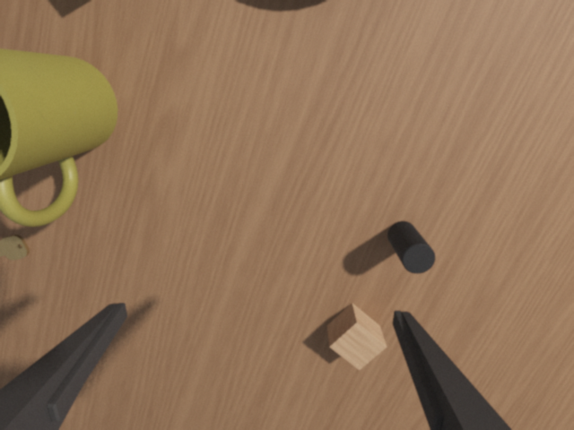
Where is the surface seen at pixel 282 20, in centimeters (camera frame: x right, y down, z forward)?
(-0.3, -13.5, 27.2)

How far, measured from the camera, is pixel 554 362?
1.169 ft

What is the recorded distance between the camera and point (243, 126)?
0.296 metres

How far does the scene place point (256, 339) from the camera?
356 millimetres

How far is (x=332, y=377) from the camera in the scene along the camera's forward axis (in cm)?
36.8

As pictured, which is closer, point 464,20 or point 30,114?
point 30,114

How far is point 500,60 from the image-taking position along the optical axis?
0.276 m

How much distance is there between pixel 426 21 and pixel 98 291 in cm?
33.7

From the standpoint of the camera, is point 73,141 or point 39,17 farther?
point 39,17

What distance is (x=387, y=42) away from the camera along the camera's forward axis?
27.5cm

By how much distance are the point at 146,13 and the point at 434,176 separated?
0.240 metres

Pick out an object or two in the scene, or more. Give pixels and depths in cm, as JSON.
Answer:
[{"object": "cylinder", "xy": [411, 247], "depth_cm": 27.1}, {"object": "key", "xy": [13, 247], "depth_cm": 32.9}, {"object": "block", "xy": [355, 337], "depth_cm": 31.8}, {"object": "mug", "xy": [48, 124], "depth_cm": 21.3}]

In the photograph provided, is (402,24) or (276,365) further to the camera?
(276,365)

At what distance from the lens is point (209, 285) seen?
0.340 meters

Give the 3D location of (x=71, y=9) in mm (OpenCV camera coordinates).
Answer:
(-150, -143, 273)

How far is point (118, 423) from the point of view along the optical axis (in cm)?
39.2

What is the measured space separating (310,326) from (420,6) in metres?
0.264

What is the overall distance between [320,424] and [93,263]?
262mm
